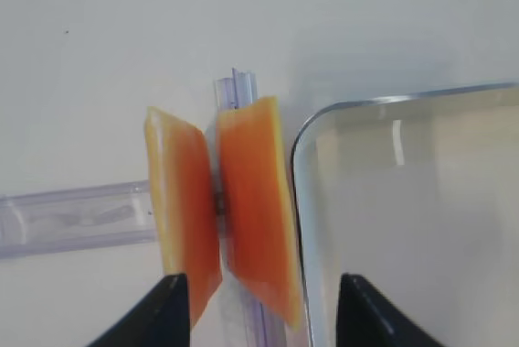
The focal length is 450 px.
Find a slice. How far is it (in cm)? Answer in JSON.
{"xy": [181, 185], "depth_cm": 17.7}
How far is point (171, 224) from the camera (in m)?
0.159
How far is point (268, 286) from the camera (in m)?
0.185
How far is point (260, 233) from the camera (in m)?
0.186
